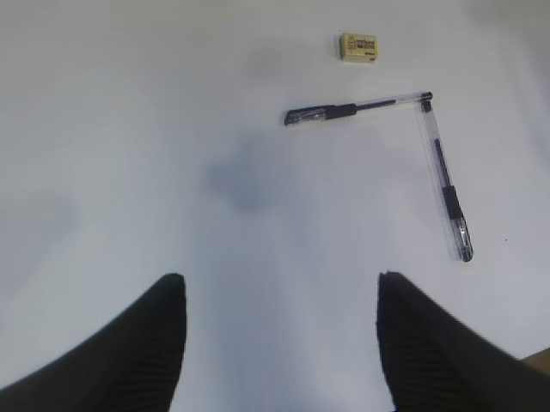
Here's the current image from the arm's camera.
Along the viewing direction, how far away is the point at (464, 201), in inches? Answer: around 15.5 inches
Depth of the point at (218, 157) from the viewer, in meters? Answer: around 0.339 meters
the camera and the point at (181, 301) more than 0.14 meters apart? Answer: no
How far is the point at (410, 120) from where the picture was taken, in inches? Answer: around 15.6 inches
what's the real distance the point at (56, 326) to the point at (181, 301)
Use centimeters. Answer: around 21.9 centimeters
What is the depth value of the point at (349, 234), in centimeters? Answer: around 35.6 centimeters
